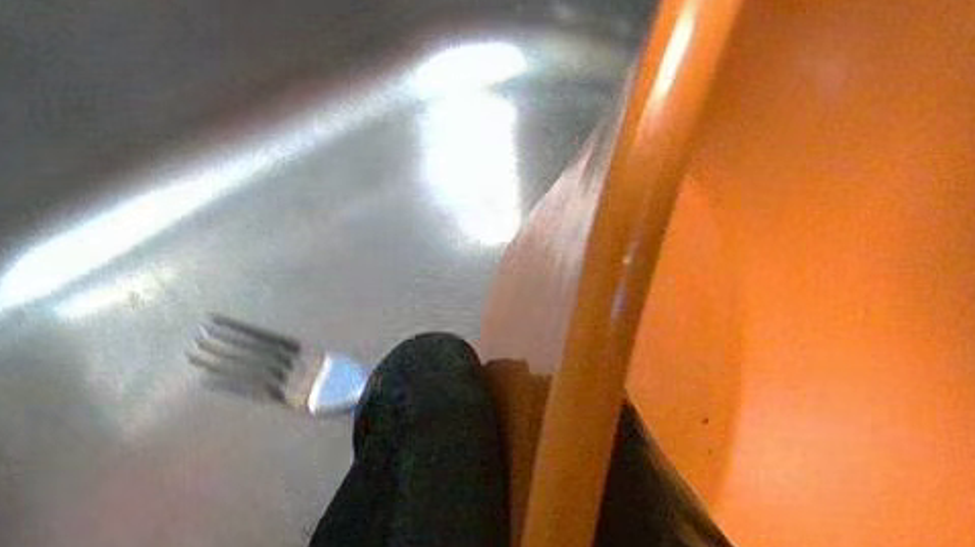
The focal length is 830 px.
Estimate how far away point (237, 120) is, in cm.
29.4
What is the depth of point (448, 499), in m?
0.066
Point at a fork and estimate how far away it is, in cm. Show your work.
Position in the image: (263, 365)
Edge pixels: (266, 401), (287, 335)
Size in pixels = √((287 − 266)² + (401 − 335)²) = 69 px
Real size ≈ 2.4 cm
Distance from the camera = focal length × real size / size in pixels = 830 × 2.4 / 69 = 28.9 cm
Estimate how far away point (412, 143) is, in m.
0.311
